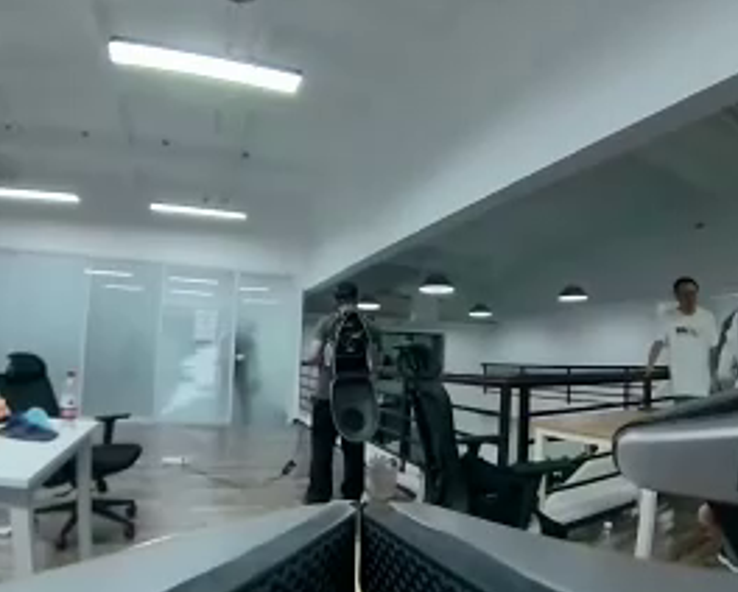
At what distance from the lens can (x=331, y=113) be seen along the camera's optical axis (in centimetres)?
437.6

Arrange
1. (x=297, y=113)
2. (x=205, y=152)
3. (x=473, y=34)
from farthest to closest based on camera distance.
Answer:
(x=205, y=152), (x=297, y=113), (x=473, y=34)

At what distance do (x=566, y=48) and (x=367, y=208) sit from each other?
2.727 m

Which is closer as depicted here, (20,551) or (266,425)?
(20,551)

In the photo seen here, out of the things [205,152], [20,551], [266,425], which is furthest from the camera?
[266,425]

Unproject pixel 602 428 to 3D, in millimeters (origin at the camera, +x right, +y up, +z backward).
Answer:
(1305, -742, -2139)

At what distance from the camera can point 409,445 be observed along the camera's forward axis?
3938 mm

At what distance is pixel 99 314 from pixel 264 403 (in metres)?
2.718

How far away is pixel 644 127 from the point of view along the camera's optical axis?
168.9 centimetres

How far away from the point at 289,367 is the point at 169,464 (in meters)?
2.810

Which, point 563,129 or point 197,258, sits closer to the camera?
point 563,129

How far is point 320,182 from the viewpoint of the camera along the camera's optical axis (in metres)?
6.061

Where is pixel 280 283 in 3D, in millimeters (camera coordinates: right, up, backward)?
(-1348, 194, -6365)

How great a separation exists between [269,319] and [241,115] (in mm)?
3016

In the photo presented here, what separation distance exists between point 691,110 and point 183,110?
4.595 metres

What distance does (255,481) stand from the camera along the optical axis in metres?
3.346

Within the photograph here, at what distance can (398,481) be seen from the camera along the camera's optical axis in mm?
3313

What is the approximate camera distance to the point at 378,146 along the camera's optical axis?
170.58 inches

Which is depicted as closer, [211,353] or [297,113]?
[297,113]

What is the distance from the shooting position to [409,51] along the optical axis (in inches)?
131.98

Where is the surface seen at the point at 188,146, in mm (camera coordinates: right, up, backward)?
(-2338, 1954, -5056)

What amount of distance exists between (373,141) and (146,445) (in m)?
4.187

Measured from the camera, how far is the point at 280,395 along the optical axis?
6.151 m
